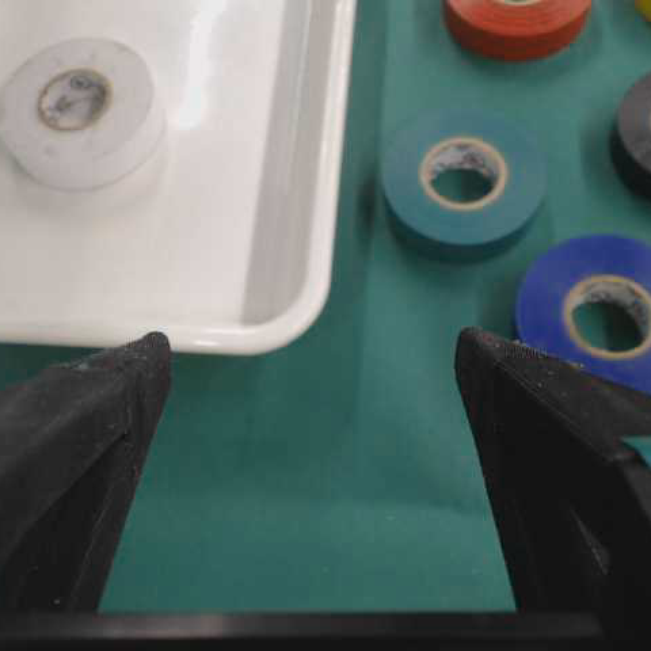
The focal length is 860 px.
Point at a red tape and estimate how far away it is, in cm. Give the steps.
Location: (503, 30)
Edge pixels: (450, 30), (581, 30)
Size in pixels = 581 - 450 = 131 px
Physical size: about 6.2 cm
Depth = focal length * physical size / size in pixels = 860 * 6.2 / 131 = 40.7 cm
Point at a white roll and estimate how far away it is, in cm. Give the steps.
Location: (82, 121)
Edge pixels: (10, 150), (152, 79)
Size in pixels = sqrt((152 - 10)^2 + (150 - 79)^2) = 159 px
Physical size: about 7.3 cm
Depth = focal length * physical size / size in pixels = 860 * 7.3 / 159 = 39.5 cm
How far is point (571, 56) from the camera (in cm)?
41.6
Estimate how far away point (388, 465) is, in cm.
34.1
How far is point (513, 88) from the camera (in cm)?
41.1
